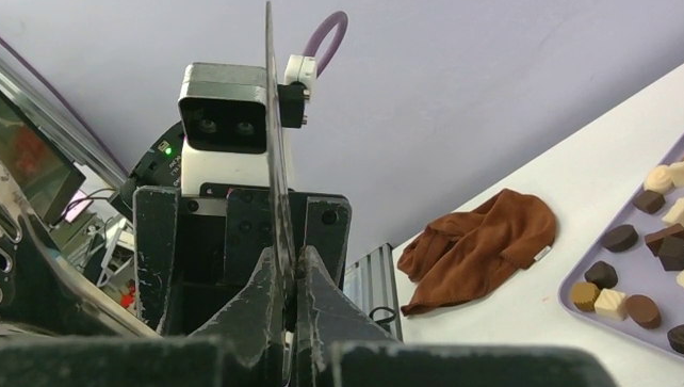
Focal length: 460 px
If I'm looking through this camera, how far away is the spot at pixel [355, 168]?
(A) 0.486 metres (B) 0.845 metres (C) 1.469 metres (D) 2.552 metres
(B) 0.845 metres
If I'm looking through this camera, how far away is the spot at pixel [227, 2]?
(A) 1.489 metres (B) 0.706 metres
(B) 0.706 metres
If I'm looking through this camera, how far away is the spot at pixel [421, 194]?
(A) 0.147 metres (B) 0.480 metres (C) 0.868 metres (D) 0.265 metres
(C) 0.868 metres
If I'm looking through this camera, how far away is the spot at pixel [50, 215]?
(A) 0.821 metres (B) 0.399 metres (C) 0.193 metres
(A) 0.821 metres
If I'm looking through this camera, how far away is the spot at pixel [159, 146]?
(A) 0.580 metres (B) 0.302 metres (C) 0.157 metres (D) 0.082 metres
(B) 0.302 metres
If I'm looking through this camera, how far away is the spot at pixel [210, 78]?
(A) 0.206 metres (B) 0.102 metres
(A) 0.206 metres
